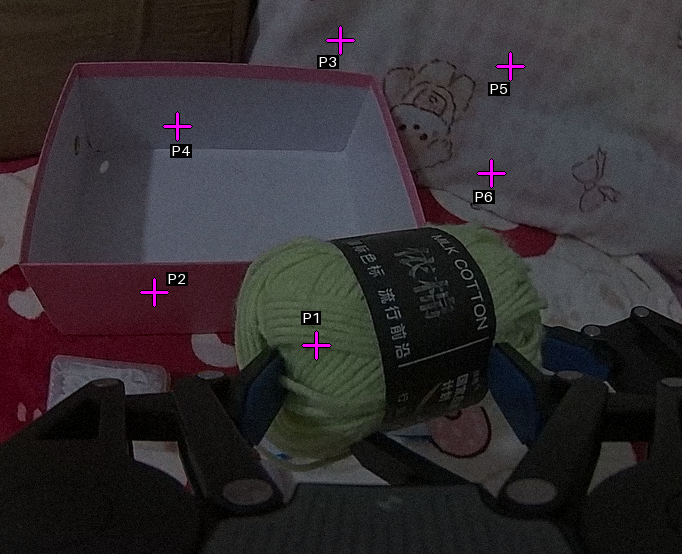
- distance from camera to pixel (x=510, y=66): 44.3 cm
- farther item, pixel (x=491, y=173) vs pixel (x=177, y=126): Pixel (x=491, y=173)
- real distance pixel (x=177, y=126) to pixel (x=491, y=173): 34.4 cm
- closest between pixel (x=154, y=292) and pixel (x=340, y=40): Pixel (x=154, y=292)
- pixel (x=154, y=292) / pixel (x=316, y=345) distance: 20.0 cm
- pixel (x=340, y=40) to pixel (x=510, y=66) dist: 17.9 cm
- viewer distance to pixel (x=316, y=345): 14.9 cm
